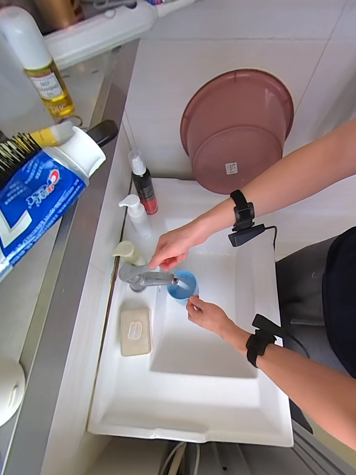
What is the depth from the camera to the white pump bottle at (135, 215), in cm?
59.2
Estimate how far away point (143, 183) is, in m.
0.569
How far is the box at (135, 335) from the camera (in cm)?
54.2
